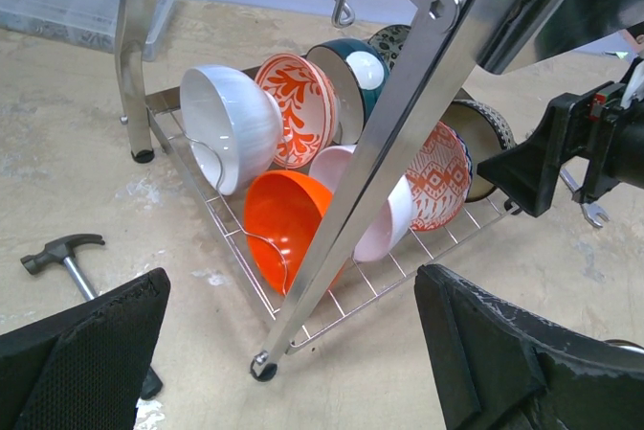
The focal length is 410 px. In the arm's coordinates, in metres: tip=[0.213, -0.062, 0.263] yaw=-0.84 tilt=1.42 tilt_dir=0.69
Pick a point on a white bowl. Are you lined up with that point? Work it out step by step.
White bowl: at (232, 113)
Where the gripper would land if lowered vertically: (242, 390)
Error right in the image ≈ -0.038 m
Error up in the image ≈ 0.183 m
Image right, in the arm's axes = (cos(yaw), sin(yaw)) = (cos(-0.84), sin(-0.84)) = (0.667, -0.745)
Image up, in the arm's axes = (-sin(yaw), cos(yaw)) = (0.745, 0.667)
Move = error right × image right + error up × image up = -0.038 × (0.667, -0.745) + 0.183 × (0.745, 0.667) = (0.111, 0.150) m
Target = tip + move = (0.213, -0.062) + (0.111, 0.150) = (0.324, 0.088) m
Length of the move = √(0.111² + 0.150²) = 0.187 m
Lined up (within 0.02 m)? 0.187 ≥ 0.02, so no
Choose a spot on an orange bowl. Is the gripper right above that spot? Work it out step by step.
Orange bowl: at (288, 200)
Where the gripper would land if lowered vertically: (242, 390)
Error right in the image ≈ 0.017 m
Error up in the image ≈ 0.135 m
Image right, in the arm's axes = (cos(yaw), sin(yaw)) = (cos(-0.84), sin(-0.84)) = (0.667, -0.745)
Image up, in the arm's axes = (-sin(yaw), cos(yaw)) = (0.745, 0.667)
Move = error right × image right + error up × image up = 0.017 × (0.667, -0.745) + 0.135 × (0.745, 0.667) = (0.112, 0.077) m
Target = tip + move = (0.213, -0.062) + (0.112, 0.077) = (0.325, 0.015) m
Length of the move = √(0.112² + 0.077²) = 0.136 m
Lined up (within 0.02 m)? 0.136 ≥ 0.02, so no
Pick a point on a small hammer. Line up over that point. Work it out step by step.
Small hammer: at (59, 248)
Where the gripper would land if lowered vertically: (242, 390)
Error right in the image ≈ -0.174 m
Error up in the image ≈ 0.107 m
Image right, in the arm's axes = (cos(yaw), sin(yaw)) = (cos(-0.84), sin(-0.84)) = (0.667, -0.745)
Image up, in the arm's axes = (-sin(yaw), cos(yaw)) = (0.745, 0.667)
Move = error right × image right + error up × image up = -0.174 × (0.667, -0.745) + 0.107 × (0.745, 0.667) = (-0.036, 0.201) m
Target = tip + move = (0.213, -0.062) + (-0.036, 0.201) = (0.177, 0.139) m
Length of the move = √((-0.036)² + 0.201²) = 0.204 m
Lined up before moving (within 0.02 m)? 0.204 ≥ 0.02, so no
